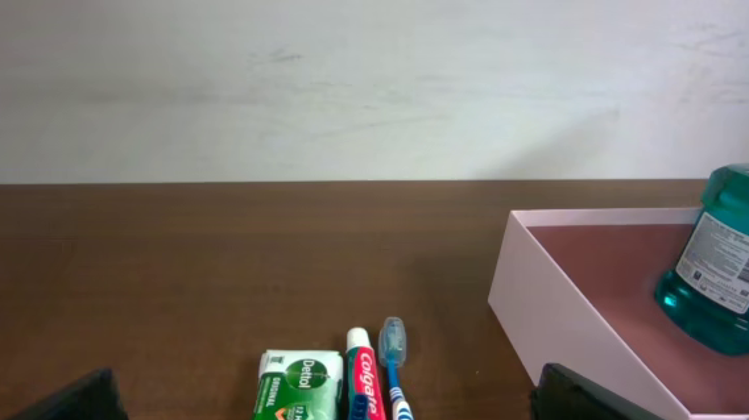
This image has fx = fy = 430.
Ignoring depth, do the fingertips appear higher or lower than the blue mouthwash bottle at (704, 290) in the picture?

Lower.

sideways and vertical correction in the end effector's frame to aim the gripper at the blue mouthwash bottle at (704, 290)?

11.4 inches right, 4.3 inches down.

